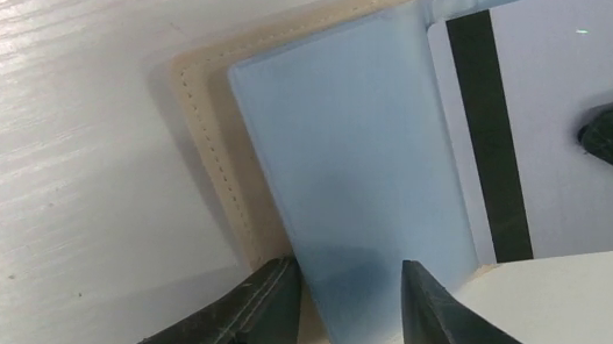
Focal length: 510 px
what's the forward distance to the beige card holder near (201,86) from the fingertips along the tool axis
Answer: 2.5 centimeters in the pointing direction.
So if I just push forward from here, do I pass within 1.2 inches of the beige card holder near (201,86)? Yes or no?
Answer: no
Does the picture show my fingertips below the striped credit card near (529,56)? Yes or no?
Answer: Yes.
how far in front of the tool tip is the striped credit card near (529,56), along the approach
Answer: It's 4.9 centimeters.
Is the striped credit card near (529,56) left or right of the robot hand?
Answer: My answer: right.
